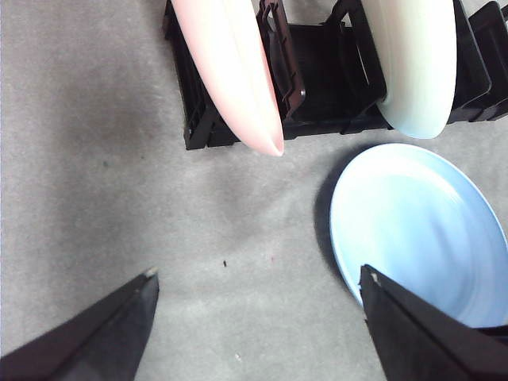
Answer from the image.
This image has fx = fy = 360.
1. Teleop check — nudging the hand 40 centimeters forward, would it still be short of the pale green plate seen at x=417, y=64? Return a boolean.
false
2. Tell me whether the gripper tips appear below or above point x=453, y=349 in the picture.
above
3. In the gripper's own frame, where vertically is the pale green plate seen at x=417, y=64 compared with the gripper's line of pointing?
6.5 centimeters up
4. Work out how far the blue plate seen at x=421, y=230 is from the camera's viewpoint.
37.4 centimeters
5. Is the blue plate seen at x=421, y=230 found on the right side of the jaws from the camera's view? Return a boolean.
true
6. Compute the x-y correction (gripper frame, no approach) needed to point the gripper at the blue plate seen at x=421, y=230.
16.6 centimeters to the right, 9.9 centimeters down
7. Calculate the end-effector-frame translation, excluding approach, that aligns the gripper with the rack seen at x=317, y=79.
5.7 centimeters to the right, 4.9 centimeters up
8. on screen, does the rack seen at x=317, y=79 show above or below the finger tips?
above
